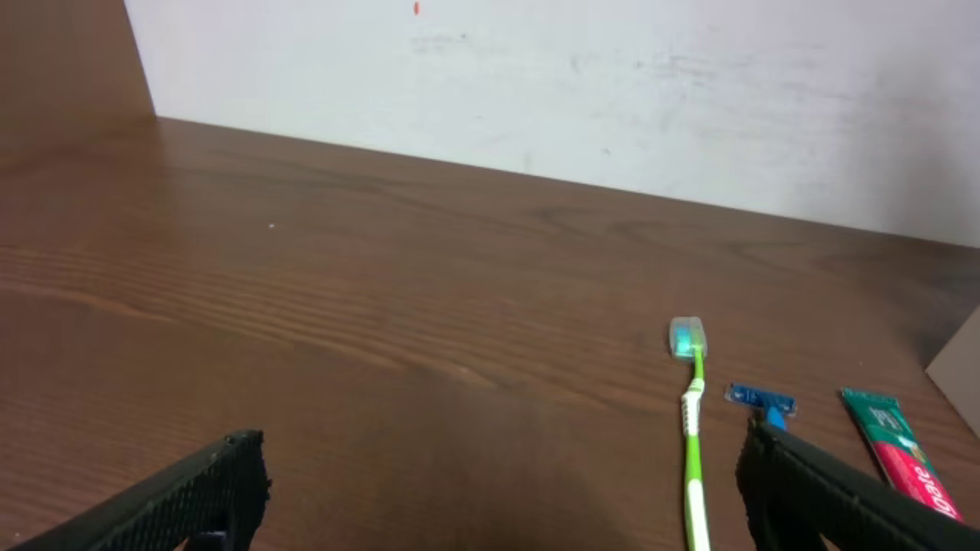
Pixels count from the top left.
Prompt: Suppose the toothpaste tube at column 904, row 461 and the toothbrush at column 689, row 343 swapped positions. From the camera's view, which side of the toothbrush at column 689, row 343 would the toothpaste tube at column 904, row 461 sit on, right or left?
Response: Left.

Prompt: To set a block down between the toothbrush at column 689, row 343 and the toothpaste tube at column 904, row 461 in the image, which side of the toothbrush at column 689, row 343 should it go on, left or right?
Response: Right.

